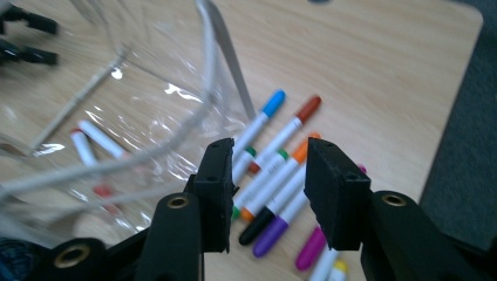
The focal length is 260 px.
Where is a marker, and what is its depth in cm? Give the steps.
Location: (310, 108)
Edges: (251, 172), (318, 97)
Size in pixels = sqrt((318 - 251)^2 + (172 - 97)^2) = 101 px
Real size: about 13.1 cm
Depth = focal length * real size / size in pixels = 260 * 13.1 / 101 = 33.7 cm
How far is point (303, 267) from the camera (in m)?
0.26
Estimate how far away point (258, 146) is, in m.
0.32
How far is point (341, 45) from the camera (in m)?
0.39
